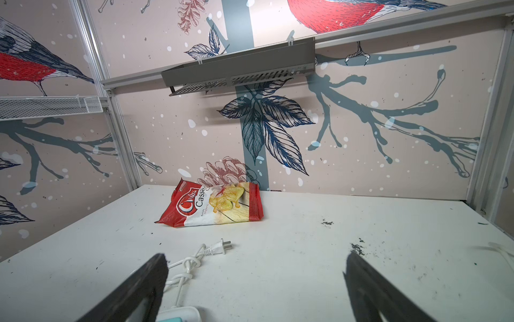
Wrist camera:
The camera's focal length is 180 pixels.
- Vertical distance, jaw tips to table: 219 mm
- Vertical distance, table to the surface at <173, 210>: 46 mm
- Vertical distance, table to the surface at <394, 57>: 350 mm
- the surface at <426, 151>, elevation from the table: 115 mm
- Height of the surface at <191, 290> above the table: 0 mm
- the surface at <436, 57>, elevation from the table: 336 mm
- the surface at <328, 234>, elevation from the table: 0 mm
